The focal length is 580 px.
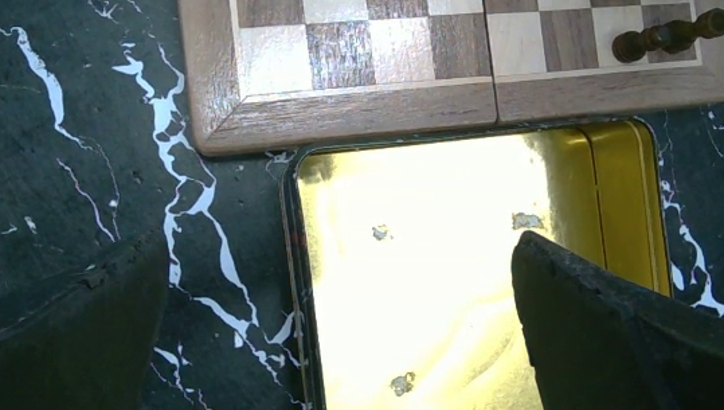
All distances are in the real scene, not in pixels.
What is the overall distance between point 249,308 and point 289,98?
0.102 meters

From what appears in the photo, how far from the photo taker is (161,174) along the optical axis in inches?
10.70

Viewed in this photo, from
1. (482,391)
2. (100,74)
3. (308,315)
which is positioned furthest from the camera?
(482,391)

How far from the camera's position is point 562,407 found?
11.8 centimetres

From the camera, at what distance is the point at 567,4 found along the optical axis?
28.8 centimetres

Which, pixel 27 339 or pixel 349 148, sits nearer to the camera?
pixel 27 339

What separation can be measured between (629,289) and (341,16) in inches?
7.79

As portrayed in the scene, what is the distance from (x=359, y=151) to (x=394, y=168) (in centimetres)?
2.9

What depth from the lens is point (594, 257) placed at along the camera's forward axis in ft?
1.035

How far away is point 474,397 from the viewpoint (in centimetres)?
30.4

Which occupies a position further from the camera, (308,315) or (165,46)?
(165,46)

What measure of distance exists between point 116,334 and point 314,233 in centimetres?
17.2

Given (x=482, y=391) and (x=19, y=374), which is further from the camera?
(x=482, y=391)

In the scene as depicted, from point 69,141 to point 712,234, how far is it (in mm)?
349

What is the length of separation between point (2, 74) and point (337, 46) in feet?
0.504

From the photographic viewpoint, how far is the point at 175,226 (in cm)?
27.4

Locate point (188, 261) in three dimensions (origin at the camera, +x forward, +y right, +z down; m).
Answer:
(0.275, -0.082, 0.027)

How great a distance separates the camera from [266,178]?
28.3 centimetres

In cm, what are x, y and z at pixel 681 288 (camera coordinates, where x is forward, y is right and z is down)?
(33.4, 18.1, 4.7)

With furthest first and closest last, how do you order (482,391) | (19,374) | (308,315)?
(482,391) > (308,315) > (19,374)

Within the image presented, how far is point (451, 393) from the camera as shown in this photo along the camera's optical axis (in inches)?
11.86

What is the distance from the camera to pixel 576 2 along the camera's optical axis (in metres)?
0.289

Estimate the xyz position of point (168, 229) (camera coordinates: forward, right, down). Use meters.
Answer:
(0.273, -0.091, 0.011)
